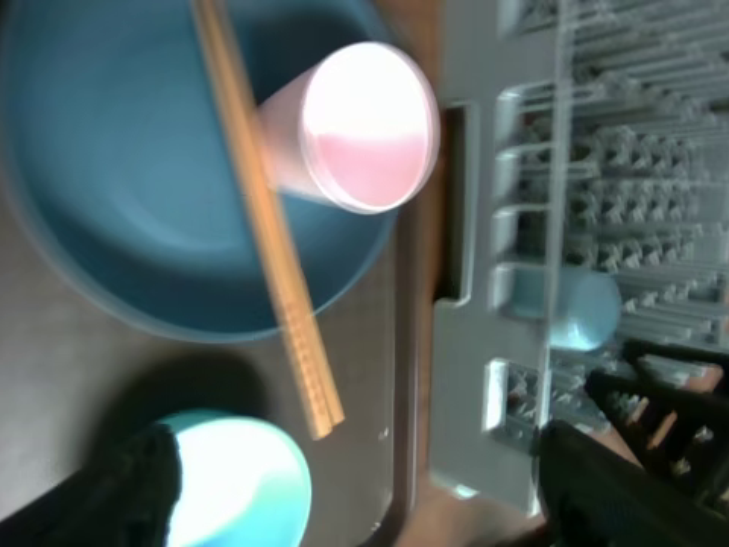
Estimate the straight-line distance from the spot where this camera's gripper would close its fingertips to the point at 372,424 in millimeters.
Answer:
293

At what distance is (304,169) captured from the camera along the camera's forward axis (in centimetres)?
22.9

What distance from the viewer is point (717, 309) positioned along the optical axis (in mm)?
649

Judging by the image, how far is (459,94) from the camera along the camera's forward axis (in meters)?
0.36

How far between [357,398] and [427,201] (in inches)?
6.24

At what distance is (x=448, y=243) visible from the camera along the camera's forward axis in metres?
0.40

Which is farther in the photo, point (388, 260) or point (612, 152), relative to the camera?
point (612, 152)

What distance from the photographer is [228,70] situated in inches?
9.85

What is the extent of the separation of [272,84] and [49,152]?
0.13 meters

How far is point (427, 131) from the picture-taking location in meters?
0.25

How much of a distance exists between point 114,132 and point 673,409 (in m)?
0.32

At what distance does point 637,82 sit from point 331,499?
0.51 m

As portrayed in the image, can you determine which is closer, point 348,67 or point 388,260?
point 348,67

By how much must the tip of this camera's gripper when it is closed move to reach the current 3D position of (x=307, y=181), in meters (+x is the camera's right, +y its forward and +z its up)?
(-0.024, 0.142, 0.078)

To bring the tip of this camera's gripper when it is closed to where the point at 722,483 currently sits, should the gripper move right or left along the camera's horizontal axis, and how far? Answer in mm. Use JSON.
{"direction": "right", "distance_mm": 175}

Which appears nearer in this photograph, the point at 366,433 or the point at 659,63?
the point at 366,433

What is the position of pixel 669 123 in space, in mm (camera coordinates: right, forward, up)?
(346, 565, 170)

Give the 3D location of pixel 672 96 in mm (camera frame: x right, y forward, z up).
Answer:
(352, 569, 203)

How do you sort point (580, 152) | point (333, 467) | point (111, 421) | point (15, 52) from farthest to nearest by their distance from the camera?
point (580, 152), point (333, 467), point (111, 421), point (15, 52)

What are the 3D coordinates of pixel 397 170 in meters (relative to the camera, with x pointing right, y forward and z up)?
(0.016, 0.253, 0.052)

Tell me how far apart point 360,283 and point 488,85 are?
0.16 m

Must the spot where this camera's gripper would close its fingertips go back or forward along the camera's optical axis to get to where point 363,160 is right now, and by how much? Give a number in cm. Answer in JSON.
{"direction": "forward", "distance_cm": 15.1}

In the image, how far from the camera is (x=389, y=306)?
0.37 metres

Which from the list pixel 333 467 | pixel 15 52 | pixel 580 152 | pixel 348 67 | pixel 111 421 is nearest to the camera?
pixel 15 52

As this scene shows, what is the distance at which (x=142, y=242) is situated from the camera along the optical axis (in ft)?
0.83

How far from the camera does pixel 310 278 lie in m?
0.29

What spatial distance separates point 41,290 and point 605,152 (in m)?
0.50
